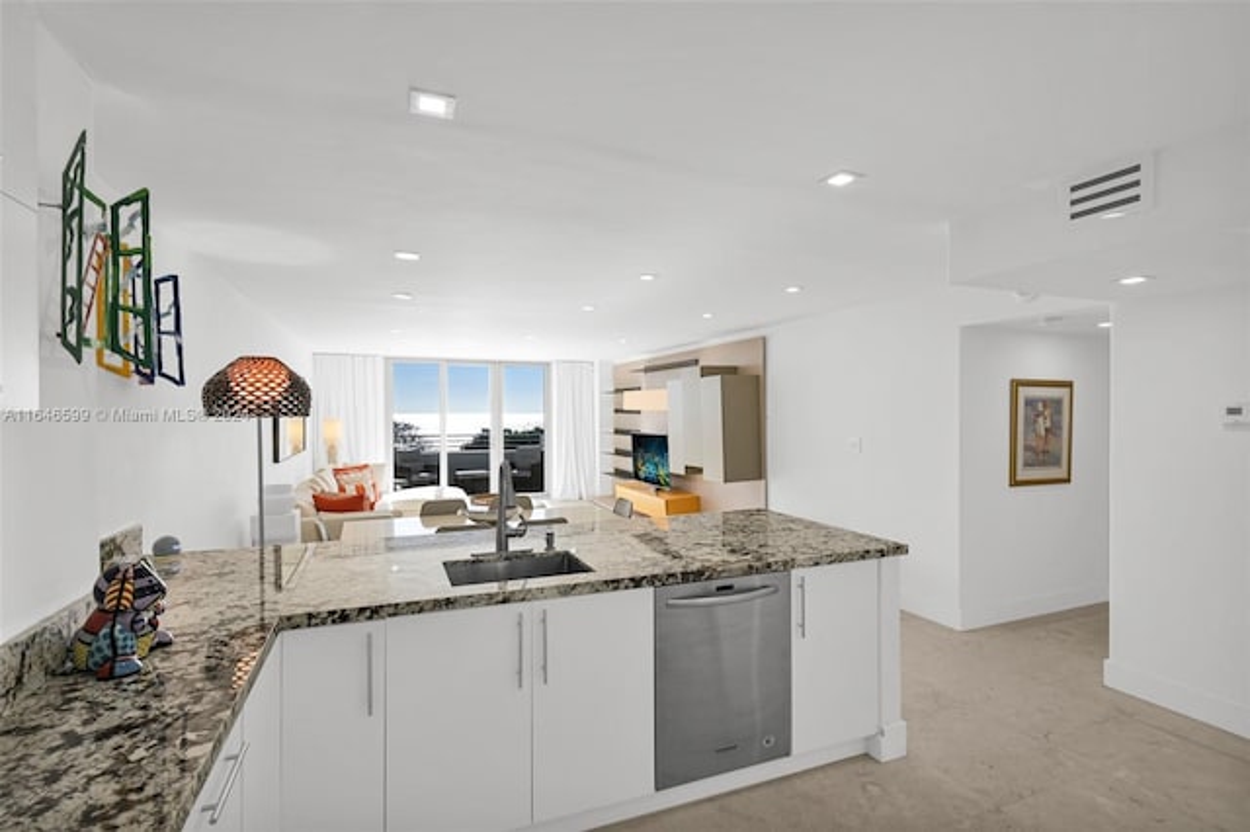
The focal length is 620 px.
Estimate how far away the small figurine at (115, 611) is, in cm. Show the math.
Edges: (124, 557), (124, 677)
Real span ≈ 27.3 cm
Apparent span = 677 − 557 = 120 px
Distance from the camera = focal length × real span ÷ apparent span = 620 × 27.3 ÷ 120 = 141.1 cm
